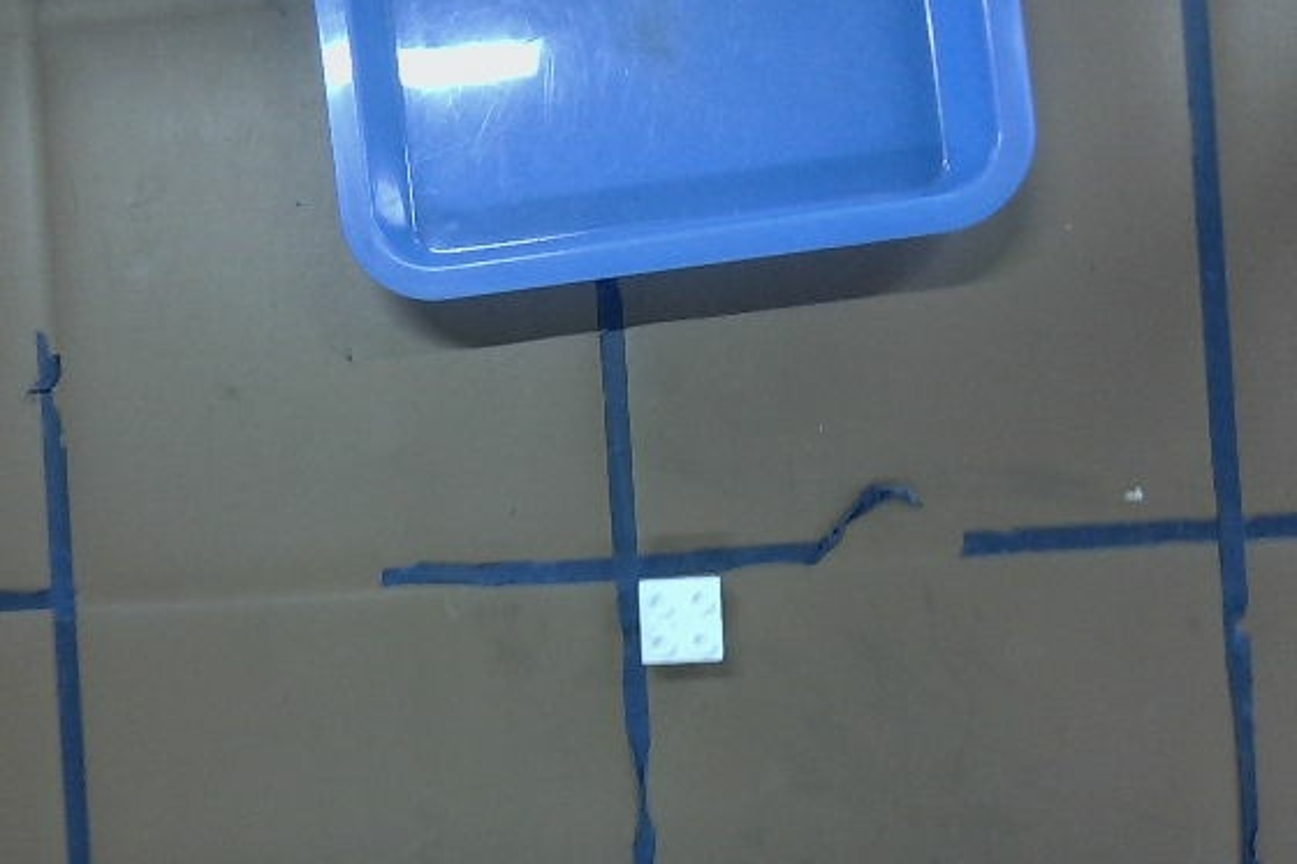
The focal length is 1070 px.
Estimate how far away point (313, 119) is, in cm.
44.8
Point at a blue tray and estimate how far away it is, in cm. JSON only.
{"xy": [538, 130], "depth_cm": 44.1}
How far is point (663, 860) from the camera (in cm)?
43.8
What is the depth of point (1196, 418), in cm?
42.4
